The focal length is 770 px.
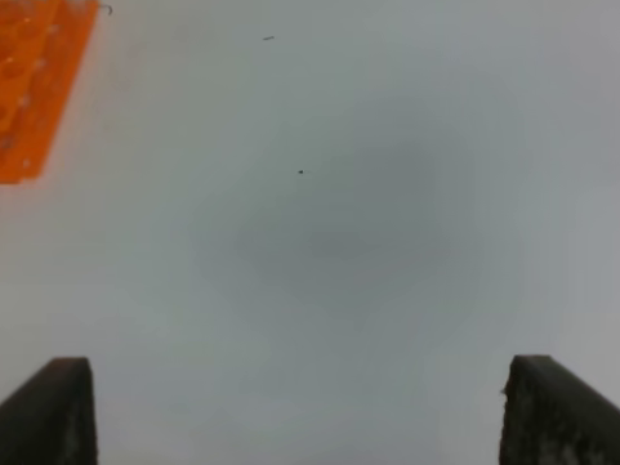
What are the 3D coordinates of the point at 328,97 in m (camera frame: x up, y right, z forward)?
(0.087, 0.012, 0.497)

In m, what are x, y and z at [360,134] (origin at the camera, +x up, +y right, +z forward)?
(0.060, 0.031, 0.477)

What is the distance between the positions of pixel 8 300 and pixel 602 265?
32.0 cm

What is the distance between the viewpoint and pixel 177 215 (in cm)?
45.3

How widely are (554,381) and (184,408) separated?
0.985ft

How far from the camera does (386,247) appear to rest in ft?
1.410

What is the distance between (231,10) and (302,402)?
11.77 inches

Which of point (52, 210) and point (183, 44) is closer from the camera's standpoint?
point (52, 210)

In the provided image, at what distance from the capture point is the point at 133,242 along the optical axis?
44.4 cm

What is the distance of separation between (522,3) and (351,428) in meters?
0.317

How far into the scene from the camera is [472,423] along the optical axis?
37.2cm

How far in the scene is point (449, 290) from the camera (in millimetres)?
412

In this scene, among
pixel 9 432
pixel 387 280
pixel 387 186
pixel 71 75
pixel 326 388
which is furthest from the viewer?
pixel 71 75

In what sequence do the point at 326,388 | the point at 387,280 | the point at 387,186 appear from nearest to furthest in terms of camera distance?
the point at 326,388
the point at 387,280
the point at 387,186

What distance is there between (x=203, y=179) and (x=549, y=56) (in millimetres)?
232

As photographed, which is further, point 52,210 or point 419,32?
point 419,32

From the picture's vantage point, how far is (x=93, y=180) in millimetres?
473

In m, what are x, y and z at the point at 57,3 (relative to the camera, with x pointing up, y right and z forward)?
(0.145, -0.160, 0.484)

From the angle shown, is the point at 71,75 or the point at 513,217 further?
the point at 71,75

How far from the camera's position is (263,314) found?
0.412 meters

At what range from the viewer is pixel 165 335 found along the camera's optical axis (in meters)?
0.409

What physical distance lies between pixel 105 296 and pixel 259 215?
98 mm

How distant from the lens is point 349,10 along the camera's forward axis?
0.541m
